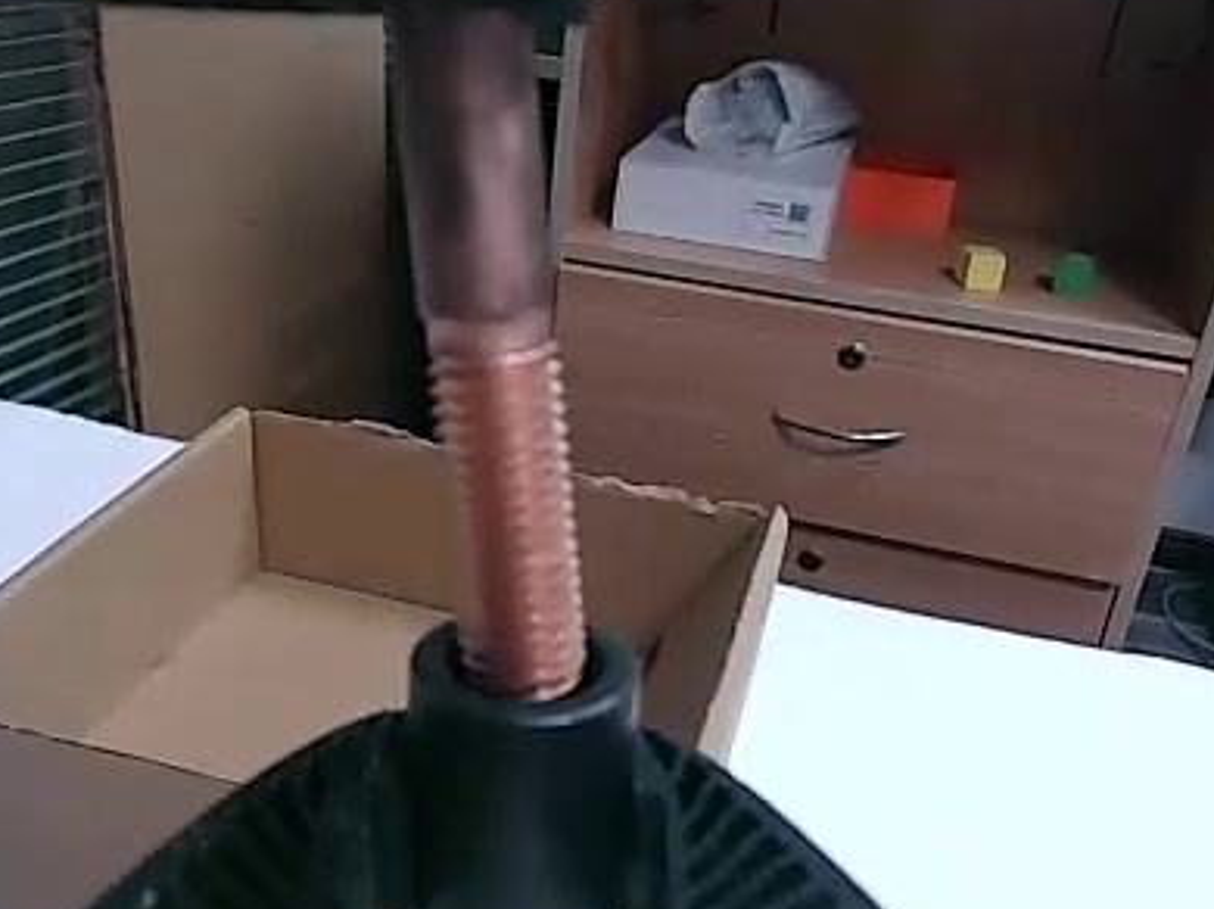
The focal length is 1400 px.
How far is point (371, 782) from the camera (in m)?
0.12
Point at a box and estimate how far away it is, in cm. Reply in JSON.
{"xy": [770, 207], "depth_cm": 132.0}
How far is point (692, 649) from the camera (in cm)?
36.7
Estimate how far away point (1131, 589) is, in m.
1.30
